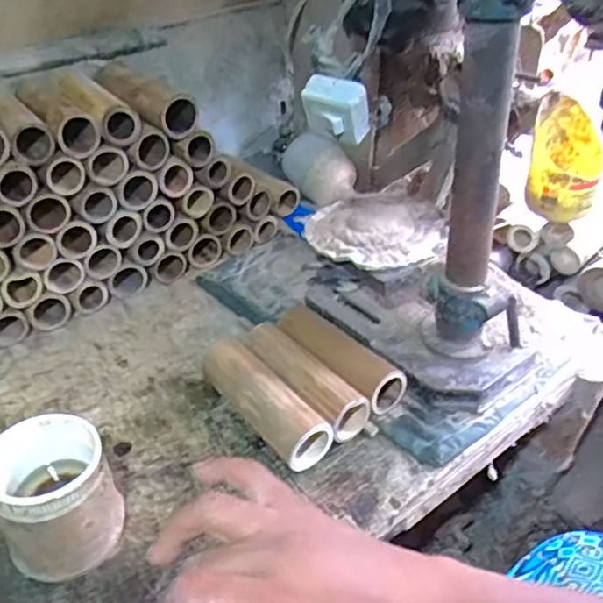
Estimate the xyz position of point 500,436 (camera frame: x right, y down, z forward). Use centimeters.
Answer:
(22.2, 15.0, 67.9)

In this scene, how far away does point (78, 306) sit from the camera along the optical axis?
2.797 ft

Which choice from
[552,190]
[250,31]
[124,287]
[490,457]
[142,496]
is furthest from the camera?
[250,31]

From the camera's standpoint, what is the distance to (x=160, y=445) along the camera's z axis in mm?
674

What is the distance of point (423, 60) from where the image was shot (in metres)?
0.837

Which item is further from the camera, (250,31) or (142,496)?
(250,31)

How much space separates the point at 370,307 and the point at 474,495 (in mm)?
504

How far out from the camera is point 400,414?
704 mm

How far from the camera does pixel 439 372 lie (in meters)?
0.694

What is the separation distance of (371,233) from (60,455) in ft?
1.383

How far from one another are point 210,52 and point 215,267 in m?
0.357

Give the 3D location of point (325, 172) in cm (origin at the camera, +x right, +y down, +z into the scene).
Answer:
(4.0, -21.5, 101.2)

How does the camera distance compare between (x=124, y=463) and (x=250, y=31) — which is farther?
(x=250, y=31)

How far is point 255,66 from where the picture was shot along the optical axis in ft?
3.418

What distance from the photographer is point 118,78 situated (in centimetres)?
83.5

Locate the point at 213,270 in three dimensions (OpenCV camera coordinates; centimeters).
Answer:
(-13.6, -4.8, 93.8)

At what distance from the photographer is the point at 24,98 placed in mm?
784

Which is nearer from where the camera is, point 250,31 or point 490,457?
point 490,457

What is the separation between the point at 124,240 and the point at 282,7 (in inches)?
18.91

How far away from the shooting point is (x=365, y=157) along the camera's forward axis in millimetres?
1014

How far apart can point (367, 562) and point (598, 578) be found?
40.9 centimetres

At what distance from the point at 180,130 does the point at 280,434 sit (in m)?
0.436

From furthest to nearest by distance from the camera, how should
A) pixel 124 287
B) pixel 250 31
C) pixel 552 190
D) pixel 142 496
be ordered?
pixel 250 31, pixel 124 287, pixel 552 190, pixel 142 496
